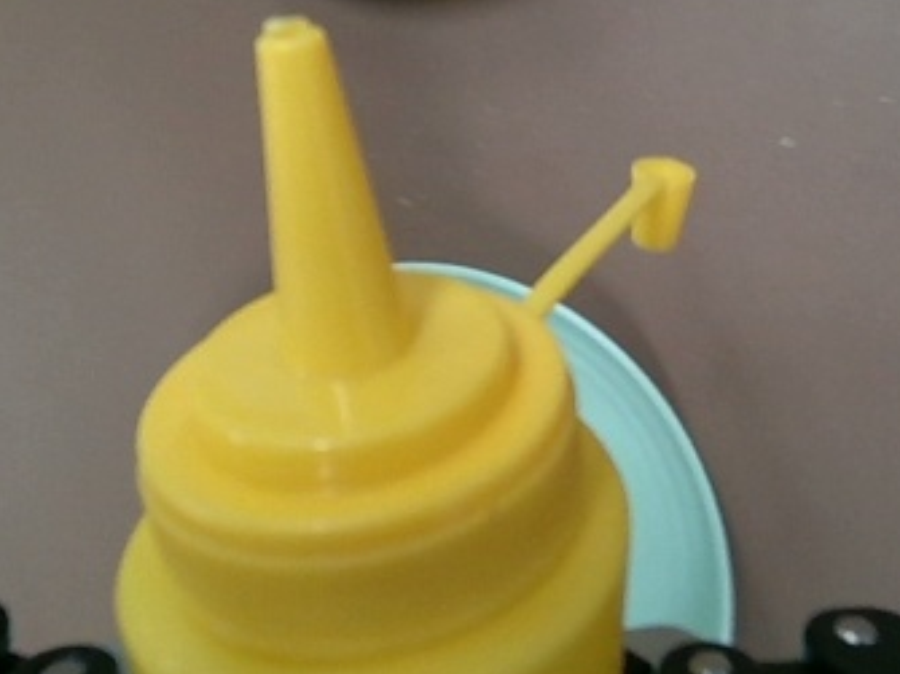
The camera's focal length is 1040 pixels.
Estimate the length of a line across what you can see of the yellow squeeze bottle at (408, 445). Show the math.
Physical size ≈ 4.4 cm
Edge pixels: (143, 416), (613, 468)
Apparent size = √((613 − 143)² + (468 − 416)²) = 473 px
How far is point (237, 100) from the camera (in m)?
0.390
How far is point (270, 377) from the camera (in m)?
0.091
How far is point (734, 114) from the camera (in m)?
0.330
